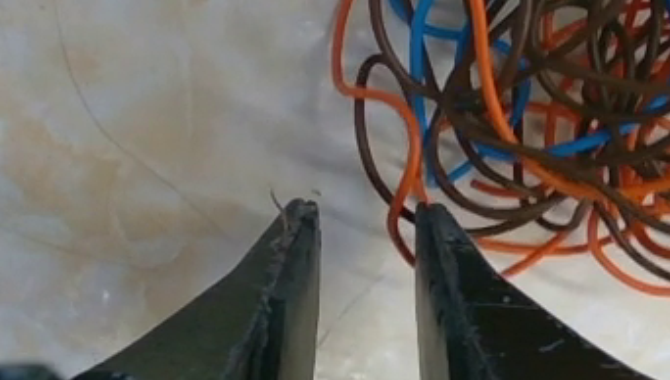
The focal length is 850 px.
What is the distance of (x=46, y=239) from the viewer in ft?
0.538

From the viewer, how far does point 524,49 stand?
139 millimetres

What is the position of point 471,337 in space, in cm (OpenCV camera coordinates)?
(1.4, 1.5, 9.0)

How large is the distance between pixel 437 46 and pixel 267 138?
0.038 m

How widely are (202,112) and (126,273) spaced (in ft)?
0.115

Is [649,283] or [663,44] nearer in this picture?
[663,44]

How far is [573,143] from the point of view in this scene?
15.0cm

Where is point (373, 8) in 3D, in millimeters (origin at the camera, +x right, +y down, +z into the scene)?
(7, -34, 157)

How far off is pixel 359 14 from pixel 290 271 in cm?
6.4

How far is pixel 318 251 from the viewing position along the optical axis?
166mm

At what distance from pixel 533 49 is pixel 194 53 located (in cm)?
6.3

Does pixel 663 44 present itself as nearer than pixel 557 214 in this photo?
Yes

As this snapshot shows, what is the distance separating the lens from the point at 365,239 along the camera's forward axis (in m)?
0.174

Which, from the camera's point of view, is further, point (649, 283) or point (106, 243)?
point (649, 283)

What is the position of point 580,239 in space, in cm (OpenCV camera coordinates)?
(5.3, 1.0, 18.0)

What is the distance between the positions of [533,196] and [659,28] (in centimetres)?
4.0

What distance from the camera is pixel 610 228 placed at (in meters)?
0.164

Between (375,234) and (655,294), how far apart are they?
0.065m

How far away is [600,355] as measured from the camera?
0.084m

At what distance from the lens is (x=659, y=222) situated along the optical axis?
0.149m

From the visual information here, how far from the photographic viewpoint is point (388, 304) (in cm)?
17.9
